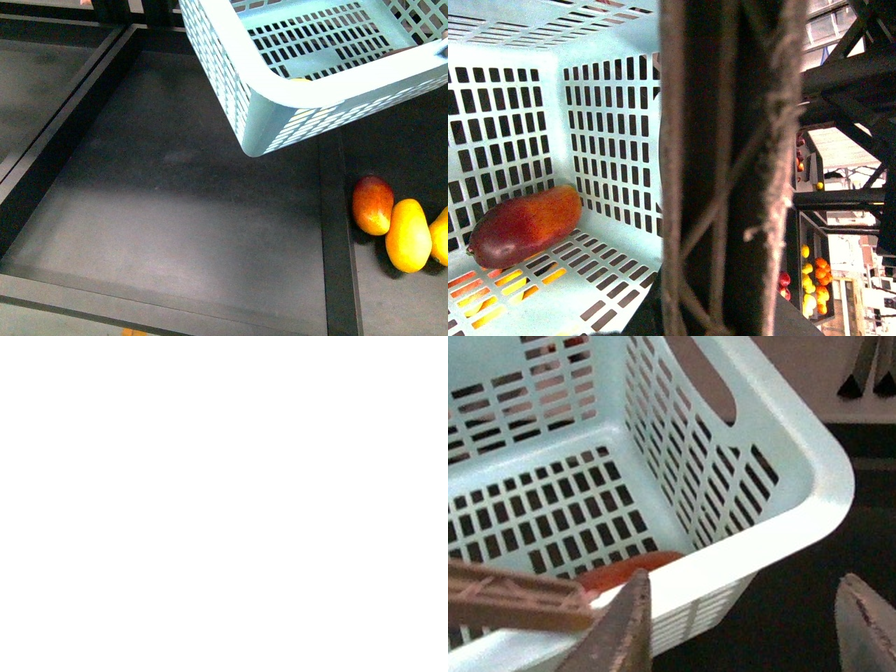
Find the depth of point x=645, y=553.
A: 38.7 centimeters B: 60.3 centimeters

A

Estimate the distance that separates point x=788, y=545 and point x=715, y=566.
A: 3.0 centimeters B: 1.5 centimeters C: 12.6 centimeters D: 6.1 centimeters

A

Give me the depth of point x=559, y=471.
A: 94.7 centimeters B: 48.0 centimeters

B

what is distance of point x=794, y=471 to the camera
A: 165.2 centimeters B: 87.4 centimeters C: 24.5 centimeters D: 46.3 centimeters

C

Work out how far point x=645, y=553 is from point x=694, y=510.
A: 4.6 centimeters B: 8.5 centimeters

A

